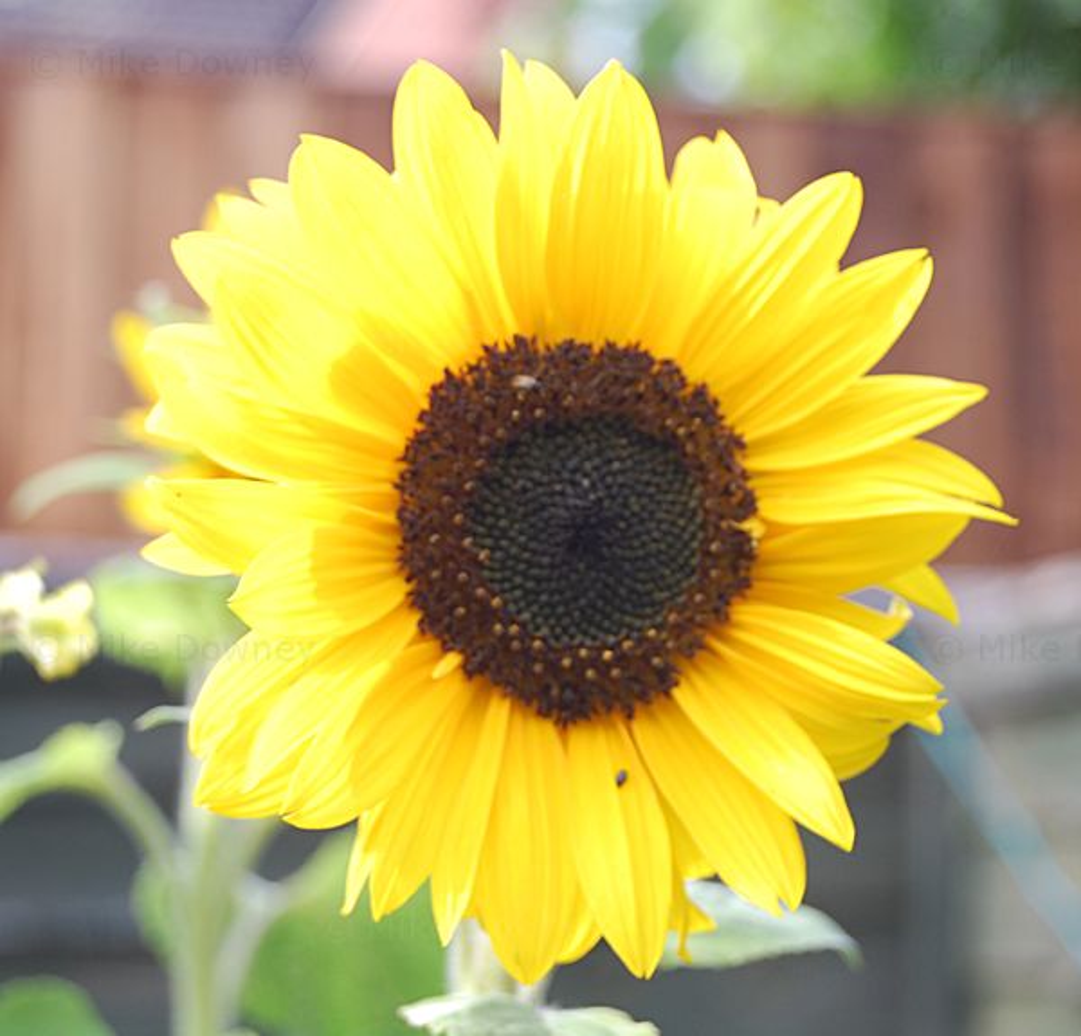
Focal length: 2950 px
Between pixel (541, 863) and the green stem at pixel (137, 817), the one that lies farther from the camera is the green stem at pixel (137, 817).
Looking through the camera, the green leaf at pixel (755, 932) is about 55.4 cm away.
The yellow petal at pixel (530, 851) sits 49.8 cm from the camera.
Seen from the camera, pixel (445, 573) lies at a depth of 52.2 cm.
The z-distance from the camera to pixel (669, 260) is 50.9 cm.
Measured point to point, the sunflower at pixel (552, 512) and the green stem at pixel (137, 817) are 14.9 cm apart.
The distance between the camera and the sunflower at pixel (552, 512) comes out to 53.0 cm.
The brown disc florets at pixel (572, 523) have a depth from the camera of 53.0 cm.
